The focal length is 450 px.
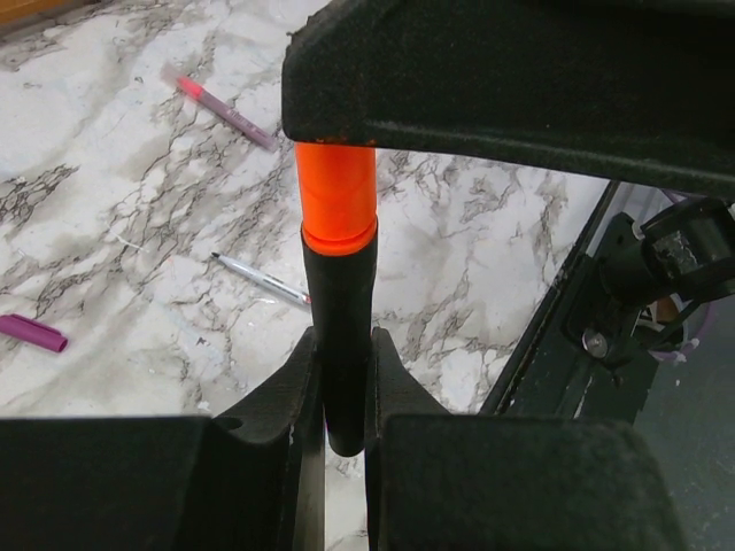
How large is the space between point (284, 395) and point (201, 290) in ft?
0.924

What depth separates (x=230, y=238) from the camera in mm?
371

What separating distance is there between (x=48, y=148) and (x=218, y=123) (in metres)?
0.134

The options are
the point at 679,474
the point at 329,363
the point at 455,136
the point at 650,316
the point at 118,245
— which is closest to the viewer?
the point at 455,136

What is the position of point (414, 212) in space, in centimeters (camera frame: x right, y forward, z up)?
(4.2, 44.4, 6.7)

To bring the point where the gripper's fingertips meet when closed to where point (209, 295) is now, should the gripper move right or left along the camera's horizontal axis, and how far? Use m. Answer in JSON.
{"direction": "left", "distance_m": 0.119}

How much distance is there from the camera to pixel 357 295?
0.329ft

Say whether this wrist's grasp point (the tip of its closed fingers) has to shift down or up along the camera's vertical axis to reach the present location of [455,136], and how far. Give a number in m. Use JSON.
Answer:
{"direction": "up", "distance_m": 0.041}

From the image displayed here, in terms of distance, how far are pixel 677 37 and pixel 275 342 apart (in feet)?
1.060

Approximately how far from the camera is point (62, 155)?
1.143 feet

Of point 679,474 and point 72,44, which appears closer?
point 72,44

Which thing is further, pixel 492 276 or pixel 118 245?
pixel 492 276

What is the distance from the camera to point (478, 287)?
438mm

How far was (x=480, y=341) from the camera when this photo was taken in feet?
1.366

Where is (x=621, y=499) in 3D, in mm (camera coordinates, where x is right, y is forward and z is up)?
(17, 31, -15)

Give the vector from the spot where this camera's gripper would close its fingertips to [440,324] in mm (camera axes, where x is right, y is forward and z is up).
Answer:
(69, 259, -20)

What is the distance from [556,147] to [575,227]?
0.493 meters

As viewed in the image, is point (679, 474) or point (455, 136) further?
point (679, 474)

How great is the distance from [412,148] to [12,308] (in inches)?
13.41

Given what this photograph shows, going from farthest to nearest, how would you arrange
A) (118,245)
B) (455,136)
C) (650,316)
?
(650,316) > (118,245) > (455,136)

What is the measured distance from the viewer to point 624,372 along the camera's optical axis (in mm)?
457

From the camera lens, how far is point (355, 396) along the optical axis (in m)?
0.122

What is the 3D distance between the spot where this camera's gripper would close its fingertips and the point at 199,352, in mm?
220

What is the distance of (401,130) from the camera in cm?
6.8

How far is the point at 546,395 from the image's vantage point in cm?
41.8

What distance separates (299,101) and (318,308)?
0.165 ft

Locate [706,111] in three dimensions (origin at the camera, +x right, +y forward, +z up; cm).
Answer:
(5.1, 6.8, 2.6)
